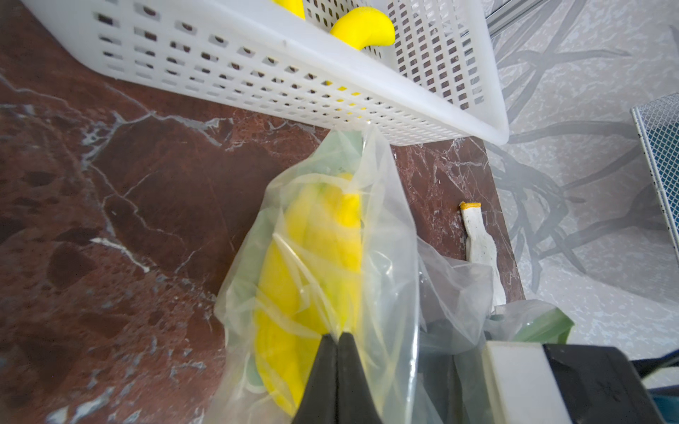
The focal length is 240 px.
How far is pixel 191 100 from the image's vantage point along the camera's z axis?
0.15 meters

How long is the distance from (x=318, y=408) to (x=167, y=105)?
16.6cm

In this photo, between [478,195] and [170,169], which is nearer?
[170,169]

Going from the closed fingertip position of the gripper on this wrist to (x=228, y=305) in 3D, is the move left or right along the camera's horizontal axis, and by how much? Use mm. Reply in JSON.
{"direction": "left", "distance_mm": 64}

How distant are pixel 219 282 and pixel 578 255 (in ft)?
2.24

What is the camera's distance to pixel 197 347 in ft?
0.43

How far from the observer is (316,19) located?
0.768 feet

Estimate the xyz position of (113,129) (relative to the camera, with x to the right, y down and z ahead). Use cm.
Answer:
(-11.8, -4.0, 12.5)

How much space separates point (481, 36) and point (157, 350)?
1.190 ft

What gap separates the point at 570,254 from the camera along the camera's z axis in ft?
1.68

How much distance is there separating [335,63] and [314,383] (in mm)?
99

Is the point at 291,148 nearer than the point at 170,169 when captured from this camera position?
No

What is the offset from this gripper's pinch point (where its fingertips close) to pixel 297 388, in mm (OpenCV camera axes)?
(-17, 21, 6)

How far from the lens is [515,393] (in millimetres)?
90

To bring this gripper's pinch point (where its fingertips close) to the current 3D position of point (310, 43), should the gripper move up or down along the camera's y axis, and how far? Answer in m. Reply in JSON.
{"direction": "up", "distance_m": 0.103}

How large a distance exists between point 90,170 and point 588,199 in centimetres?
72.6

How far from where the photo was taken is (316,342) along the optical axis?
0.10 meters

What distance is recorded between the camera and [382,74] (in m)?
0.10

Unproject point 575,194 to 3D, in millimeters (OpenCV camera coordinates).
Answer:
(493, -32, 493)

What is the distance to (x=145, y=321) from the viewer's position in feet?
0.39

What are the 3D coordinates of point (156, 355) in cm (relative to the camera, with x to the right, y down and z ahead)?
(-9.1, 6.8, 11.9)

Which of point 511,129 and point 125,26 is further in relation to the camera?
point 511,129

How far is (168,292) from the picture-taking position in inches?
5.00

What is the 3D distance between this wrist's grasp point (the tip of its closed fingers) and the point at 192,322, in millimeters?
88

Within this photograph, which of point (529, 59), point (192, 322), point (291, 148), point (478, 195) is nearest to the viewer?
point (192, 322)

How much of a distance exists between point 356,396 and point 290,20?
10.7 centimetres

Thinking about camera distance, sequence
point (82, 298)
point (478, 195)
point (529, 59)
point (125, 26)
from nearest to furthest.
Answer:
1. point (125, 26)
2. point (82, 298)
3. point (478, 195)
4. point (529, 59)
